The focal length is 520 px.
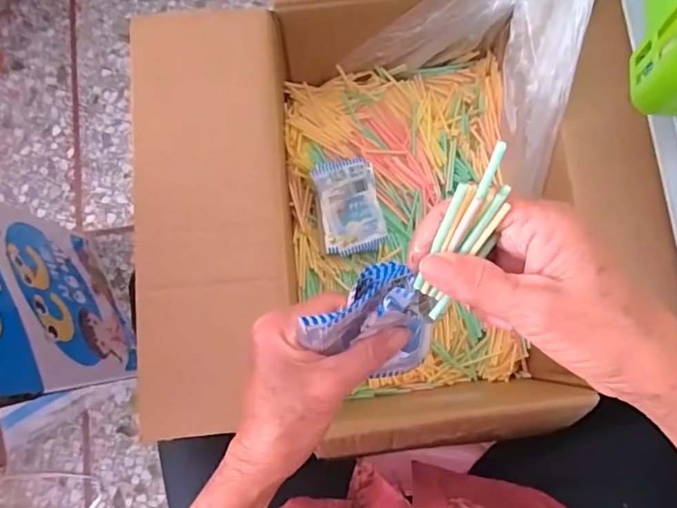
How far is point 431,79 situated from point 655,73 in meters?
0.319

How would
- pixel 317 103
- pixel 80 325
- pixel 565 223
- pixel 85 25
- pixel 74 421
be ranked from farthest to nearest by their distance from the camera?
pixel 85 25 > pixel 74 421 > pixel 80 325 > pixel 317 103 > pixel 565 223

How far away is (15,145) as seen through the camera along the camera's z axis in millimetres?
1099

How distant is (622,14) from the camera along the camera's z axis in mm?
453

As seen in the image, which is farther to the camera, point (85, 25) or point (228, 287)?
point (85, 25)

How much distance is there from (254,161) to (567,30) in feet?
0.972

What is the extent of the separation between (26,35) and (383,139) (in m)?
0.957

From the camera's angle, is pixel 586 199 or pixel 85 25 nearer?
pixel 586 199

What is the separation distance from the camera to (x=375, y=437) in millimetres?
433

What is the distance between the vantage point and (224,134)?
453mm

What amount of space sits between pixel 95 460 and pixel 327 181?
0.769 meters

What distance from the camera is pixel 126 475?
99.1cm

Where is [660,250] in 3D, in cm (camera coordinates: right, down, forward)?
(27.1, -0.3, 43.0)

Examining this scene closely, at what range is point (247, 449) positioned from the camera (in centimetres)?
29.1

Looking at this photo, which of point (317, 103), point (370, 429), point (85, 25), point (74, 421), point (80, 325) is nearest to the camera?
point (370, 429)

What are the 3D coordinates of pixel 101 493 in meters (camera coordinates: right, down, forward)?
(-0.446, 0.451, 0.979)

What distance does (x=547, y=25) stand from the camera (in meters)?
0.461

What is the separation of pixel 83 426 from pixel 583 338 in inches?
40.54

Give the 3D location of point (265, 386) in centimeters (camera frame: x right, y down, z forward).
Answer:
(-4.1, 7.5, 29.4)

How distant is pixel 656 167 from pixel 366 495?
37.4 centimetres

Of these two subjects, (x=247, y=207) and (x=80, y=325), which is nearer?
(x=247, y=207)

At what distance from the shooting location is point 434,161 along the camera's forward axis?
2.082 feet

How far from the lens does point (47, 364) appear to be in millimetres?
674
